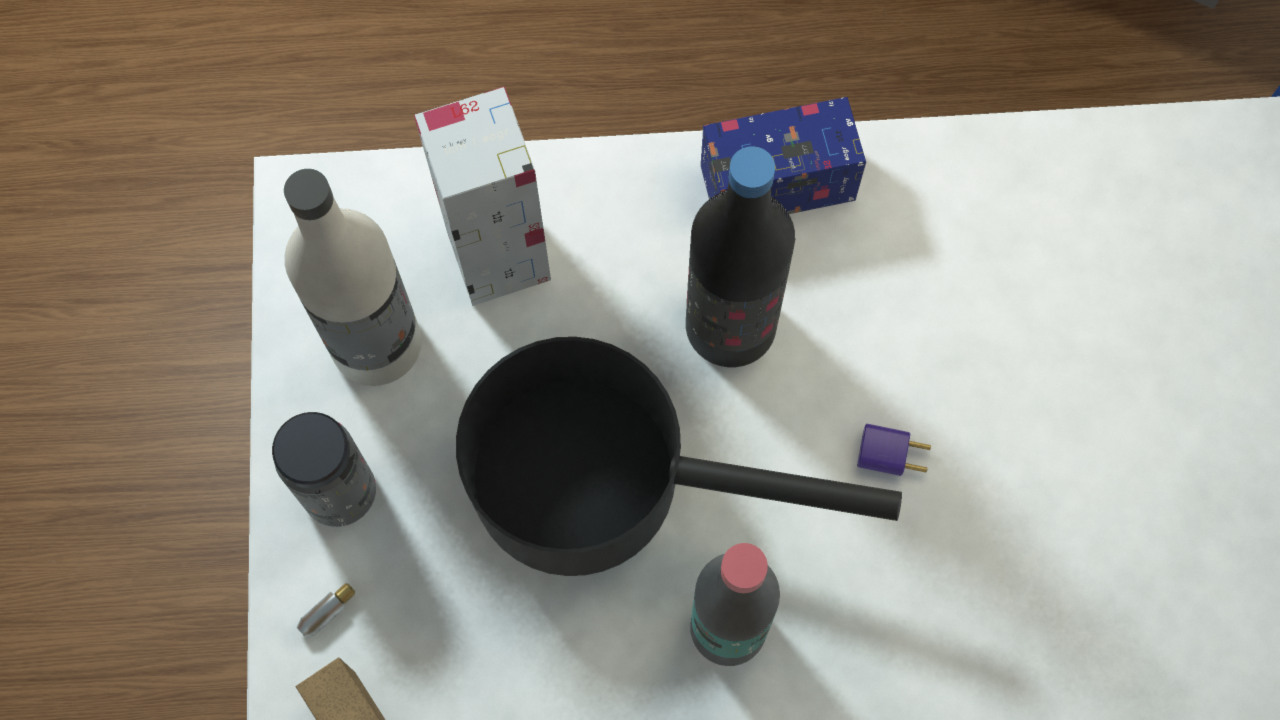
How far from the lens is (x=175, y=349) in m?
2.375

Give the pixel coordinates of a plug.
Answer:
[325, 611]

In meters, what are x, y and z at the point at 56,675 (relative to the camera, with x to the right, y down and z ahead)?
(-0.774, 0.418, 2.226)

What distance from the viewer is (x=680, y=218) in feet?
4.687

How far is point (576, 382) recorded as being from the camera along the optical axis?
1.377 meters

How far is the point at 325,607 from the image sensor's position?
130.3 centimetres

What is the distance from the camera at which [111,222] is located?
243.9cm

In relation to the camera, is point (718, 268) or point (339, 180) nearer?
point (718, 268)

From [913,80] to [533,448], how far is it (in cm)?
134.5

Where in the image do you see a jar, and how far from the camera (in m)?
[324, 469], 1.224 m

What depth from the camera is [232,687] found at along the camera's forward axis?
87.39 inches

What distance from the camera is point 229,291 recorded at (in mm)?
2403

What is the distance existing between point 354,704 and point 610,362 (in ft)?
1.067

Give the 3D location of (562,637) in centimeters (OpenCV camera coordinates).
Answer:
(-6.1, 21.7, 131.2)

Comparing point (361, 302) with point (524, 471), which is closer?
point (361, 302)

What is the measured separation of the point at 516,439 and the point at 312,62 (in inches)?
52.34

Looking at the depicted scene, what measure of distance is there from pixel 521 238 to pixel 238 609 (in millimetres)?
1129

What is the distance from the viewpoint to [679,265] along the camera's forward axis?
141.4 centimetres

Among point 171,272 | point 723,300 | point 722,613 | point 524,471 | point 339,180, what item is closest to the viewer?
point 722,613
